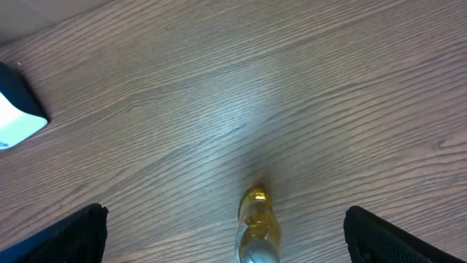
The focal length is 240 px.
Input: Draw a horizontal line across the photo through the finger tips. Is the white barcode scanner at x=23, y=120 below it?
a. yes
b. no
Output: b.
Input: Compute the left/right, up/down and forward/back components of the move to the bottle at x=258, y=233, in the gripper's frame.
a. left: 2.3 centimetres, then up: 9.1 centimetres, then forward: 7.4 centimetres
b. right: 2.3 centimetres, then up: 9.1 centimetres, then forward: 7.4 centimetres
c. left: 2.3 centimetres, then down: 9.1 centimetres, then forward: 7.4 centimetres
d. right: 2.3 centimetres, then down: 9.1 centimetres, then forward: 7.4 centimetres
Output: d.
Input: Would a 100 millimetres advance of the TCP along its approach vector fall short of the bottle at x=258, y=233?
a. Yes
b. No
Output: b.
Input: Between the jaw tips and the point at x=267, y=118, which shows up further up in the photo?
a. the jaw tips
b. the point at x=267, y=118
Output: b.
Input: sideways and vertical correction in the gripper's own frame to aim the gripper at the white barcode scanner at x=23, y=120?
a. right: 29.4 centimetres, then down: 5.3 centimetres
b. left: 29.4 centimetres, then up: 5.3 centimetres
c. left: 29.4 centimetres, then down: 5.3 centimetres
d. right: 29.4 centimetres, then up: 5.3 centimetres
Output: c.
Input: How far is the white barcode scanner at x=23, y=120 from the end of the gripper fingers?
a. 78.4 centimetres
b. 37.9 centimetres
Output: b.
